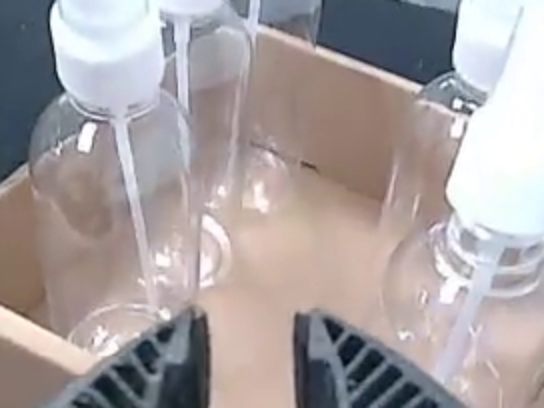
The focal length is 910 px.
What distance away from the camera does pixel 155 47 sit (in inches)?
8.13

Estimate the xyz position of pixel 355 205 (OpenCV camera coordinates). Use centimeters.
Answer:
(2.9, 0.0, 31.7)

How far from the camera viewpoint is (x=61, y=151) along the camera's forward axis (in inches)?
8.49

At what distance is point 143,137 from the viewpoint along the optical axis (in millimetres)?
215

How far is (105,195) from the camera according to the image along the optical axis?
22.0 cm

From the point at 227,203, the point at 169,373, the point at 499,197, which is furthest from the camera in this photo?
the point at 227,203

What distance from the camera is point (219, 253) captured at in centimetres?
29.8

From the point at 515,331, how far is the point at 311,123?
0.444 feet

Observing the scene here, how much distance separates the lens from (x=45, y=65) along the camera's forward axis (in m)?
0.367

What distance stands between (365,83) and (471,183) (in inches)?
5.02

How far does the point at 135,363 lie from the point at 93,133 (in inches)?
4.32

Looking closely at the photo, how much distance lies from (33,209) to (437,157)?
123 mm

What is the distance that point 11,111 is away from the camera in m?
0.348

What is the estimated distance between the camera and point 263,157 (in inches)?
12.15

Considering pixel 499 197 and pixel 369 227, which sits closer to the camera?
pixel 499 197

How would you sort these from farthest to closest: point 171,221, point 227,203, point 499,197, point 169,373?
point 227,203, point 171,221, point 499,197, point 169,373

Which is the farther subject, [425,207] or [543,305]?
[425,207]

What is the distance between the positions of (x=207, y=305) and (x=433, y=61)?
0.565ft

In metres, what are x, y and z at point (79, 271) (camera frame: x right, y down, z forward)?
(-0.049, 0.017, 0.235)

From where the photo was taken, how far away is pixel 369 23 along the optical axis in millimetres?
415

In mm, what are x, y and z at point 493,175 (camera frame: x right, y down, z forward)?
(44, -6, 181)

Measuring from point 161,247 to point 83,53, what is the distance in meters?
0.060

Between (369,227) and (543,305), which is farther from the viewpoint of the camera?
(369,227)
